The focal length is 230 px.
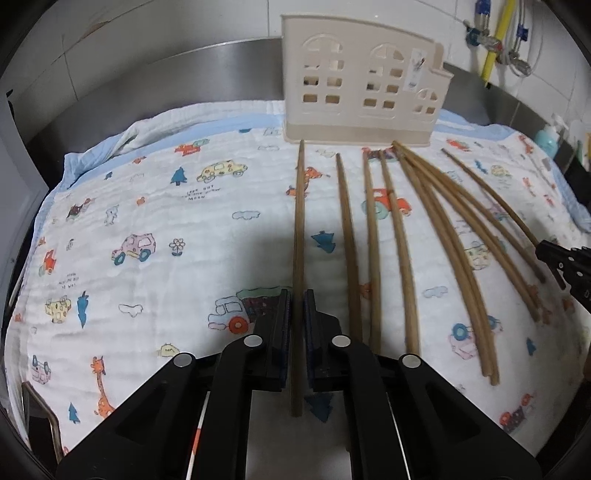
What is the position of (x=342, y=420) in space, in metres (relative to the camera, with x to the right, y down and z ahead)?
(0.024, 0.096, 0.091)

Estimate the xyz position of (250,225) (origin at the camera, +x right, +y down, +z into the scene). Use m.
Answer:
(-0.035, -0.010, 0.166)

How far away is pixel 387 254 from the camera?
0.501 ft

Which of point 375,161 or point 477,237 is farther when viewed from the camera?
point 375,161

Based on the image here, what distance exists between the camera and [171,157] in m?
0.225

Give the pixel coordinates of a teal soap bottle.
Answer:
(548, 136)

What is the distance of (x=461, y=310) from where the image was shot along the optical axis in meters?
0.124

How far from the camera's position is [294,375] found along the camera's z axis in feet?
0.347

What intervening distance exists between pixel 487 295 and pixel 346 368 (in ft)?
0.470

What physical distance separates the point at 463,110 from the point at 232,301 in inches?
21.02

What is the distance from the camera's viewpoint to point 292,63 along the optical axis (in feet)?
0.531

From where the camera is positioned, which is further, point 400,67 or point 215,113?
point 215,113

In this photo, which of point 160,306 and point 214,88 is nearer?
point 160,306

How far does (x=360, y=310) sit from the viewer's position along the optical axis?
0.128 m

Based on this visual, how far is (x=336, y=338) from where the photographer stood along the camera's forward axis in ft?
0.267

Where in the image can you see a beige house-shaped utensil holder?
(362, 92)

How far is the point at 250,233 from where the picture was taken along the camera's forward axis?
0.162m

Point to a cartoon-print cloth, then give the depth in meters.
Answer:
[147, 206], 0.179 meters

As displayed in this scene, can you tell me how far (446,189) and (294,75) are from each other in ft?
0.604

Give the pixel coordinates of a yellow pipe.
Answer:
(490, 63)

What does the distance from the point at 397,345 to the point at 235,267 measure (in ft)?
0.371
